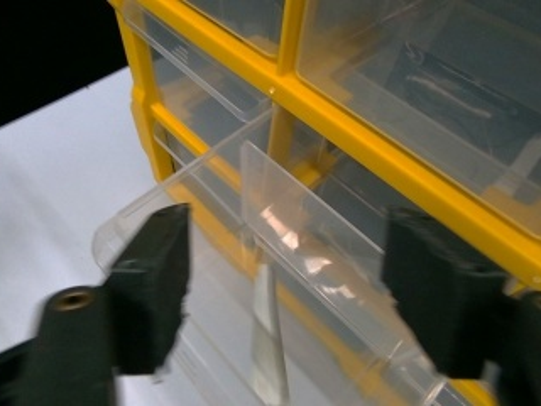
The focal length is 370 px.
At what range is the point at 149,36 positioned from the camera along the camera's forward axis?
207mm

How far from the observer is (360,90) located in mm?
147

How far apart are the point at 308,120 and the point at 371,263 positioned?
0.214 feet

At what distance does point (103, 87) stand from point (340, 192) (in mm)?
359

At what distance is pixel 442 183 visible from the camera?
13.6 cm

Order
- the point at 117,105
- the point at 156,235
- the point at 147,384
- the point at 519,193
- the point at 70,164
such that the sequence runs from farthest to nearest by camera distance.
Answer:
the point at 117,105
the point at 70,164
the point at 147,384
the point at 519,193
the point at 156,235

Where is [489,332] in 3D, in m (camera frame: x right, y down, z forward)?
(0.043, 0.025, 0.074)

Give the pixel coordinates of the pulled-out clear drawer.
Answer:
(291, 229)

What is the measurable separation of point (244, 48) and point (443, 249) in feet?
0.432

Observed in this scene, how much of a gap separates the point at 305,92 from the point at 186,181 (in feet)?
0.211

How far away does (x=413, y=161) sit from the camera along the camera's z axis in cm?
14.1

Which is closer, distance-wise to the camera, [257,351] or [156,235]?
[156,235]

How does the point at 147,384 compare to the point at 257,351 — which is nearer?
the point at 257,351

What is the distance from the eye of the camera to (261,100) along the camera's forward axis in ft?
0.571

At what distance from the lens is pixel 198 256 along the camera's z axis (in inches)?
13.56

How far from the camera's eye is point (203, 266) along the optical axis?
33.9cm

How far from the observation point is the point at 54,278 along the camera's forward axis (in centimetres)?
32.1

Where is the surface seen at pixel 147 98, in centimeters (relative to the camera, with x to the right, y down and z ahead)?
(-9.3, -7.9, 27.4)
